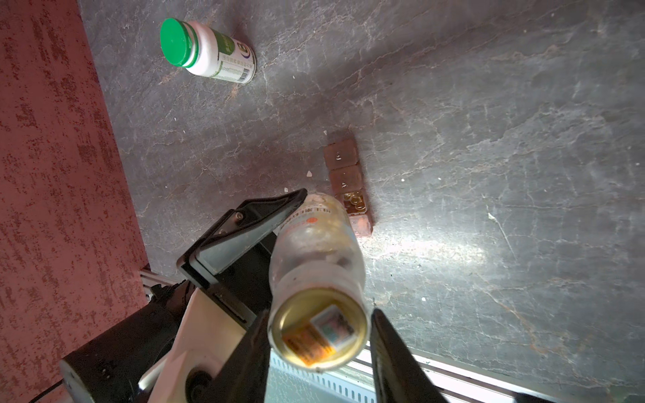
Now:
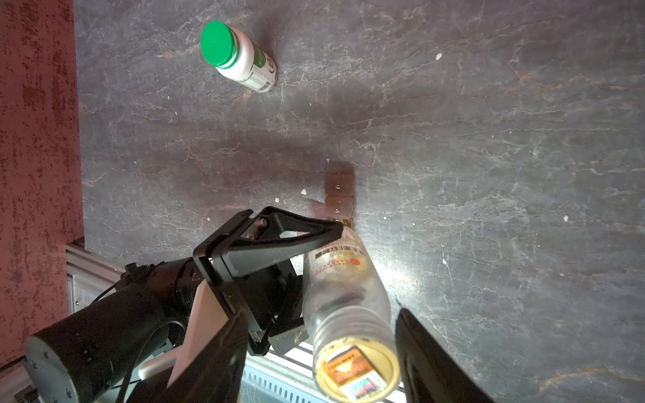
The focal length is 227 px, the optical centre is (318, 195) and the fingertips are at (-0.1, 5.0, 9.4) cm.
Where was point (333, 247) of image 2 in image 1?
[295, 214]
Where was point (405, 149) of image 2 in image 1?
[408, 90]
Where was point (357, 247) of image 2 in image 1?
[323, 206]
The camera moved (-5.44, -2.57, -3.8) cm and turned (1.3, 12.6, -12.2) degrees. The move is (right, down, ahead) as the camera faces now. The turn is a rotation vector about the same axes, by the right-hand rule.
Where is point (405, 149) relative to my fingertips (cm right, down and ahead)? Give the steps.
Match in image 1: (408, 90)
Lens distortion: small
Without the rotation = (408, 90) rotated by (-1.3, -12.6, 12.2) degrees = (372, 118)
Parallax in x = 372 - 405 = -33 px
Pixels from centre = 372 - 318 = 54 px
Depth = (focal length * move right - pixels from centre * move ahead) / parallax = (227 * (-5.44) - 54 * (-3.8)) / (-33) = (-1234.88 - (-205.2)) / (-33) = -1029.68 / (-33) = 31.2 cm
Right of the camera: about 11.9 cm
Down from the camera: about -6.0 cm
From the fingertips = (right, down, depth) - fingertips = (11.9, -6.0, 31.2) - (-0.1, 5.0, 9.4) = (12.0, -11.0, 21.8) cm
Between the fingers? no
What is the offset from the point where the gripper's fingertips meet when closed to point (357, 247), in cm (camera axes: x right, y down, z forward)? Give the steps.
Match in image 1: (323, 206)
Lens distortion: small
Without the rotation = (323, 206) rotated by (-1.3, -12.6, 12.2) degrees = (270, 207)
Parallax in x = 270 - 357 = -87 px
Pixels from centre = 270 - 318 = -48 px
Depth = (focal length * move right - pixels from centre * move ahead) / parallax = (227 * (-5.44) - (-48) * (-3.8)) / (-87) = (-1234.88 - 182.4) / (-87) = -1417.28 / (-87) = 16.3 cm
Right of the camera: about 2.8 cm
Down from the camera: about 3.4 cm
From the fingertips = (right, down, depth) - fingertips = (2.8, 3.4, 16.3) - (-0.1, 5.0, 9.4) = (2.9, -1.6, 6.9) cm
Between the fingers? no
